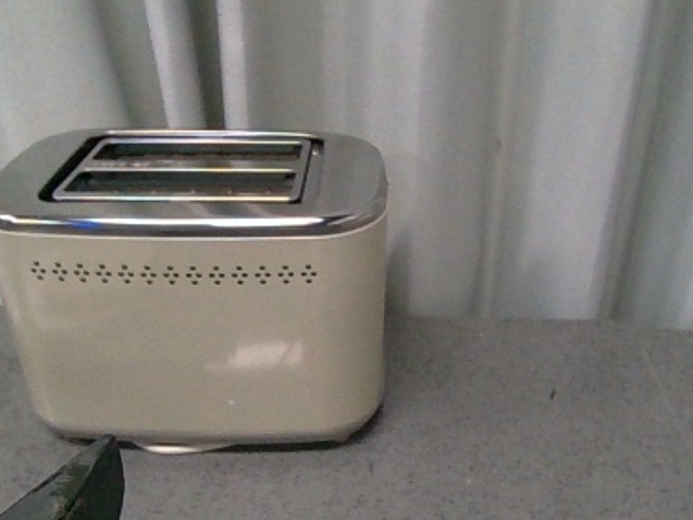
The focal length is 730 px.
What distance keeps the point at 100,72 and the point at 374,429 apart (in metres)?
0.351

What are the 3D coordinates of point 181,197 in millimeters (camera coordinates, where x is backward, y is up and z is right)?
(-436, 37, -98)

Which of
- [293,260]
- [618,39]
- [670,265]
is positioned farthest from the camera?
[670,265]

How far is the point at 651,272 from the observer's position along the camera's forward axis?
2.227 ft

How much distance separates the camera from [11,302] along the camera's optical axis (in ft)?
1.490

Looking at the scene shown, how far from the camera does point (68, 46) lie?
56.3 centimetres

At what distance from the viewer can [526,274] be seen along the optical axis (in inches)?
26.62

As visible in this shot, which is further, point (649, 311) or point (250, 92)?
point (649, 311)

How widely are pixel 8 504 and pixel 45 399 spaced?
0.070 m

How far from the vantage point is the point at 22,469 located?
492 millimetres

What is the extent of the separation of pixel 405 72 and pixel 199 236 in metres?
0.250

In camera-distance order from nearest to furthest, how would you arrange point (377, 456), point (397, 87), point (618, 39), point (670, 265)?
point (377, 456) → point (618, 39) → point (397, 87) → point (670, 265)

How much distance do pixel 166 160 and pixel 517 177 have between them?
31.3cm

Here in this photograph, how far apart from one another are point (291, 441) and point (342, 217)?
0.560 ft

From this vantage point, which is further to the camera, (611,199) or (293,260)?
(611,199)

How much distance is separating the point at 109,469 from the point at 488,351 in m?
0.545

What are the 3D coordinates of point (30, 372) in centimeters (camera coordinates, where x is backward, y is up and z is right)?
(-48.2, -7.5, -21.0)

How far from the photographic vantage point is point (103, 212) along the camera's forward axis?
0.422 metres

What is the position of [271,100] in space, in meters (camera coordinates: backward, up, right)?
(-0.617, 0.133, -0.063)

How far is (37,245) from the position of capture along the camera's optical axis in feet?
1.393

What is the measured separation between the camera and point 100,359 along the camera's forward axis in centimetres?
46.3

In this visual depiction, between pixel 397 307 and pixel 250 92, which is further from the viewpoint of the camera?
pixel 397 307

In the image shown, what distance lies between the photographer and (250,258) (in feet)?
1.386
